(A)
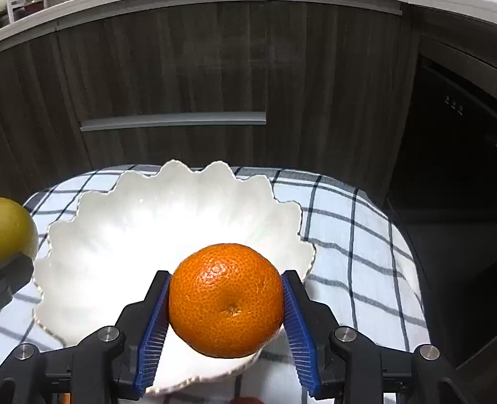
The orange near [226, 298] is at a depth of 0.096 m.
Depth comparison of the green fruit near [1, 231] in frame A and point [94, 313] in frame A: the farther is point [94, 313] in frame A.
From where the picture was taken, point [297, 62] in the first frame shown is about 0.690 m away.
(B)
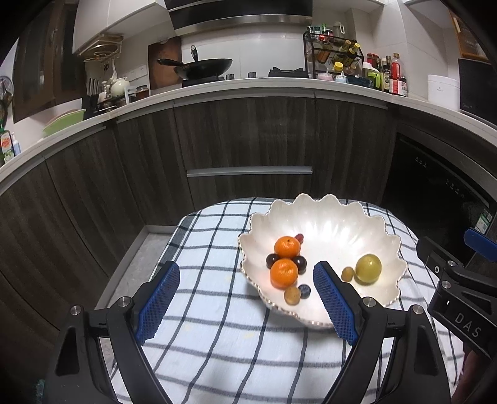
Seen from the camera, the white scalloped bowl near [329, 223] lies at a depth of 0.374 m.
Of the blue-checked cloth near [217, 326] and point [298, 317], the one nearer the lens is point [298, 317].
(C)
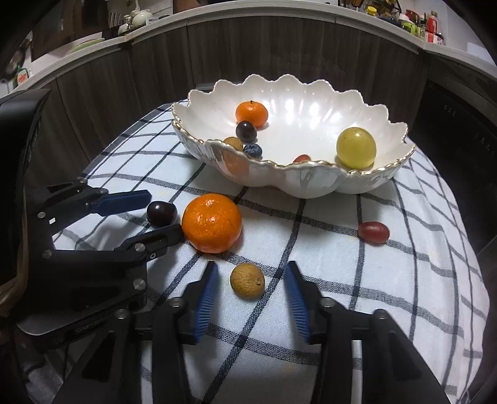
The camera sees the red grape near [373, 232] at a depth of 0.136 m.
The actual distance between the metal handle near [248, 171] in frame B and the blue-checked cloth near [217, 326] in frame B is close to 0.695 m.
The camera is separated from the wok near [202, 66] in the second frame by 0.725 m.
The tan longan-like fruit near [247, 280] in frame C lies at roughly 0.109 m from the camera.
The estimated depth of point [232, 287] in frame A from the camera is 0.098 m.
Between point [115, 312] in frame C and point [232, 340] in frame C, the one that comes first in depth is point [115, 312] in frame C.
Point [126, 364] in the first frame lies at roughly 0.066 m from the camera.
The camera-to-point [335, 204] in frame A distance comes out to 0.402 m.
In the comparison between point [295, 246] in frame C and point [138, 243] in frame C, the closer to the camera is point [138, 243] in frame C.
